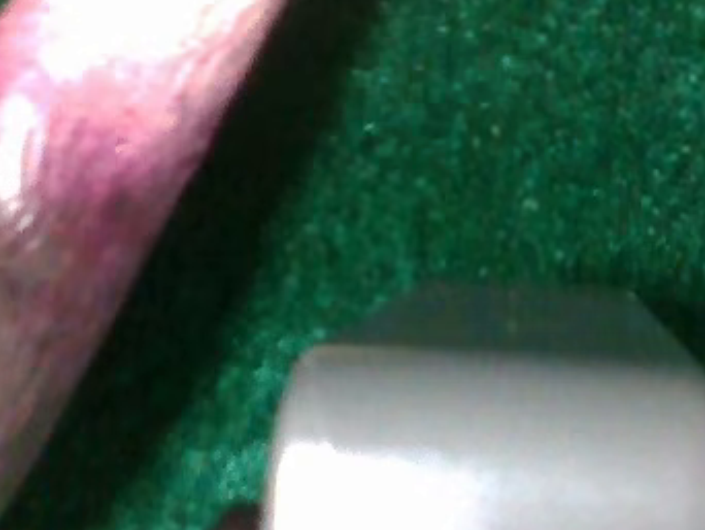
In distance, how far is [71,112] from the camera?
0.183 metres

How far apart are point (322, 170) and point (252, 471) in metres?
0.056

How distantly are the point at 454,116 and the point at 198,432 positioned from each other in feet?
0.239

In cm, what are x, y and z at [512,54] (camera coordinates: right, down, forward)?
(2.7, -3.6, 21.5)

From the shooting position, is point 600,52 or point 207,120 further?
point 600,52

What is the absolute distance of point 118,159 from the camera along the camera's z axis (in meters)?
0.187

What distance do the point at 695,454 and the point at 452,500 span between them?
0.063 feet

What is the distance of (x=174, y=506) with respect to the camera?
9.14 inches

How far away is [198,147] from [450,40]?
50mm

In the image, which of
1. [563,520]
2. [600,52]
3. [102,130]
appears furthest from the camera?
[600,52]

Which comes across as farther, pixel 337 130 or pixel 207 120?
pixel 337 130

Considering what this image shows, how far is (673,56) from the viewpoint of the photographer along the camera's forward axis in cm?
21.4

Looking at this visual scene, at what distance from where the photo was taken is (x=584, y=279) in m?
0.221

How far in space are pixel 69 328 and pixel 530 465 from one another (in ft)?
0.364

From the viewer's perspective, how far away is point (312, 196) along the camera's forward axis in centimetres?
22.1

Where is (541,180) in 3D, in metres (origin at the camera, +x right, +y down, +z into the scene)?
(0.033, -0.015, 0.218)

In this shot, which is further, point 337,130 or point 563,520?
point 337,130

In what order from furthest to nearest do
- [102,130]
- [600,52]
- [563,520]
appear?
[600,52]
[102,130]
[563,520]

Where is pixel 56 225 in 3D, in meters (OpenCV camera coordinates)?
(-0.042, -0.006, 0.186)

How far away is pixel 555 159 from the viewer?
0.714 feet

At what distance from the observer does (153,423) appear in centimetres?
23.0

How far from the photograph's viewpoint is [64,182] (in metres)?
0.185
